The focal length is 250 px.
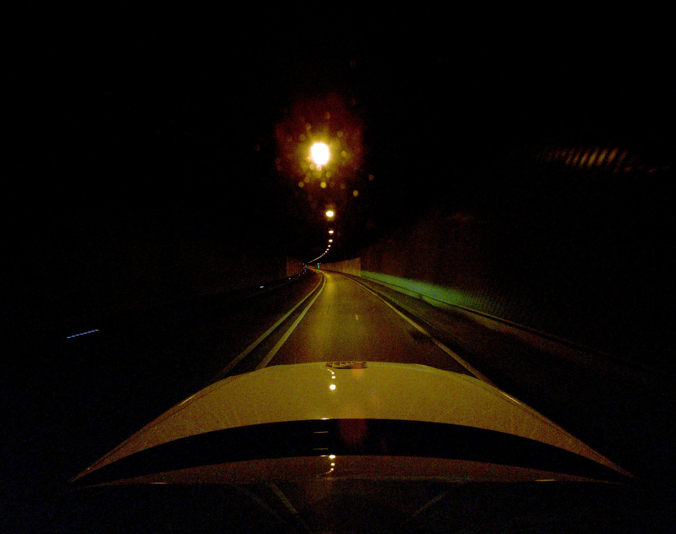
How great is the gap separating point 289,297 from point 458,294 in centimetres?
824

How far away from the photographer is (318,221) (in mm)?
18910

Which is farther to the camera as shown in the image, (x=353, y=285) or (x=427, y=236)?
(x=353, y=285)

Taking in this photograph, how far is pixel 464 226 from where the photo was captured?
6.68m

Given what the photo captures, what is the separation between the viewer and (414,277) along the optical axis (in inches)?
438

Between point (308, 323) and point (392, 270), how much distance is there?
984 centimetres

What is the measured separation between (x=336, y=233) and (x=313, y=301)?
14.5 m

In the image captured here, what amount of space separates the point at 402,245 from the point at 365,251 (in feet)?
49.5

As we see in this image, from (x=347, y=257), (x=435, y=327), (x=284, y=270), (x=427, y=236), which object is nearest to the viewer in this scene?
(x=435, y=327)

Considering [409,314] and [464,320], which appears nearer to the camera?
[464,320]

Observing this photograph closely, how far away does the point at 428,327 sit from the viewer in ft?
20.1

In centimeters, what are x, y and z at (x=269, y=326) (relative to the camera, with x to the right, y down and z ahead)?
(-191, 156, 659)

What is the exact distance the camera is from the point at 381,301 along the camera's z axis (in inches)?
421

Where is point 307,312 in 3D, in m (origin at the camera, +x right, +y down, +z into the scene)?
(-1.18, 1.56, 8.55)

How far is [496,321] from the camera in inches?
211

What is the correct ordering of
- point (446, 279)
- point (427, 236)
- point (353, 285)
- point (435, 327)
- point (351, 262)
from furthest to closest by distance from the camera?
point (351, 262) > point (353, 285) > point (427, 236) > point (446, 279) > point (435, 327)

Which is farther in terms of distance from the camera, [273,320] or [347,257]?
[347,257]

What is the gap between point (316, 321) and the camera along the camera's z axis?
707cm

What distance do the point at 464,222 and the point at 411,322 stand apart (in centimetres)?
295

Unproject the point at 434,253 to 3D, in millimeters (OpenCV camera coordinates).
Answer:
(3212, -408, 8825)

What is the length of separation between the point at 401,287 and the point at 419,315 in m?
6.34

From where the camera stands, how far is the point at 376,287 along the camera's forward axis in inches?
639

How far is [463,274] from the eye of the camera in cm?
671
